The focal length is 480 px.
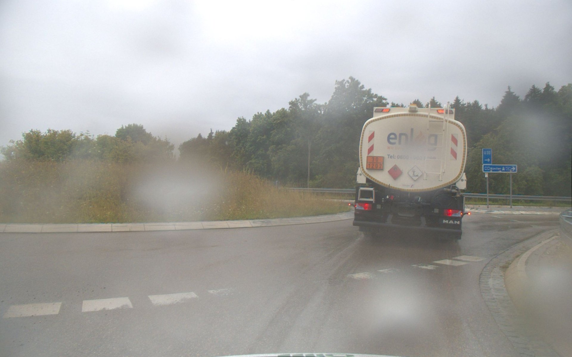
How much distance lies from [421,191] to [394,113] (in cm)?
179

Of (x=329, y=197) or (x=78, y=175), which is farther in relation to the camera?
(x=78, y=175)

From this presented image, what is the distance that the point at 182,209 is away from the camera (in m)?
15.4

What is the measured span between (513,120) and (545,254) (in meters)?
39.9

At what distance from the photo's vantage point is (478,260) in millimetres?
9205

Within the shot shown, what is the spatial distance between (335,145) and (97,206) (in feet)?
24.8

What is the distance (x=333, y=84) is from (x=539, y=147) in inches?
1573

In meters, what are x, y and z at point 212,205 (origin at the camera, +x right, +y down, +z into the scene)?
(-2.51, 0.90, 15.42)

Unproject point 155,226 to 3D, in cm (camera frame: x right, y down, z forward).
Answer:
(-419, 152, 1494)

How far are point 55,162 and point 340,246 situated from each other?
41.3 ft

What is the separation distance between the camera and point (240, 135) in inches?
615

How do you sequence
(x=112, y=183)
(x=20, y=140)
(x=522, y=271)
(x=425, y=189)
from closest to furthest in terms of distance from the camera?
(x=522, y=271) → (x=425, y=189) → (x=112, y=183) → (x=20, y=140)

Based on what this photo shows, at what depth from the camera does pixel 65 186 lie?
15.6 metres

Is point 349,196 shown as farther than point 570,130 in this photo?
No

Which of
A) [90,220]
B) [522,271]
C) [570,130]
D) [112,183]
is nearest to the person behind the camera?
[522,271]

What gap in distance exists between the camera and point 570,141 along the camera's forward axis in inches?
1690

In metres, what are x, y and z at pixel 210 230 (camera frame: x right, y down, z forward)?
(-2.55, 1.69, 15.38)

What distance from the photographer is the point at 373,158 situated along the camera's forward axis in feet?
36.2

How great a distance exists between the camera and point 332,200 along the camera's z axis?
11165 millimetres

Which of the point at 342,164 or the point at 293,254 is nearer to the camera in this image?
the point at 342,164

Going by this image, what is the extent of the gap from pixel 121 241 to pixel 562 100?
42.3 m

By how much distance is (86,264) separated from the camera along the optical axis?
46.3 ft

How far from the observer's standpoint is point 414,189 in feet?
35.3
